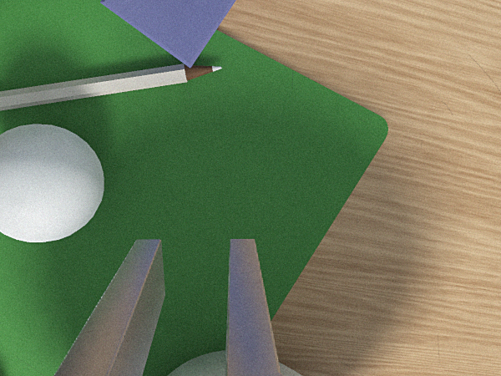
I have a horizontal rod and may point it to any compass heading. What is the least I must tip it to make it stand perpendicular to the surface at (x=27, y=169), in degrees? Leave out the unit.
53

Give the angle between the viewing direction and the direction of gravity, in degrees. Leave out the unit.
24

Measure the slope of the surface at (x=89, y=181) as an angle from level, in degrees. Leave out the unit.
67

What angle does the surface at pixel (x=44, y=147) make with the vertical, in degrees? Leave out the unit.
29

